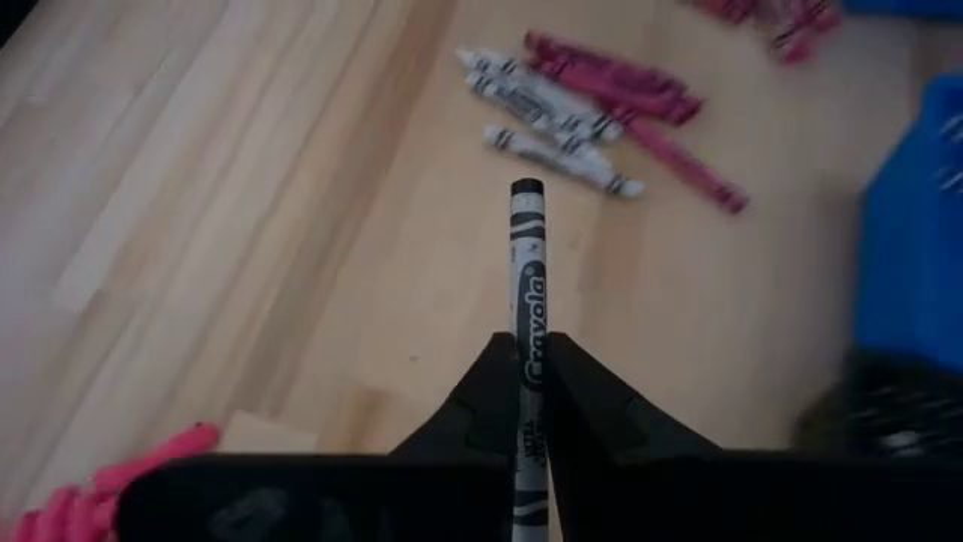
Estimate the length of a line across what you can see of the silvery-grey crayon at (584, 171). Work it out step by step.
Physical size ≈ 8.3 cm
Edge pixels: (484, 131), (641, 194)
Apparent size = √((641 - 484)² + (194 - 131)²) = 169 px
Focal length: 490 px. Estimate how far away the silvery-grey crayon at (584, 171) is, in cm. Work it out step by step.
Depth = focal length × physical size / apparent size = 490 × 8.3 / 169 = 24.1 cm
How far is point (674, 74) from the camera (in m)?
0.260
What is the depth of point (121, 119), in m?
0.277
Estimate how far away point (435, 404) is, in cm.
20.8
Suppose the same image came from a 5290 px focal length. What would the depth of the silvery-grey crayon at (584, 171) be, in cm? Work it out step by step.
Depth = focal length × physical size / apparent size = 5290 × 8.3 / 169 = 259.8 cm
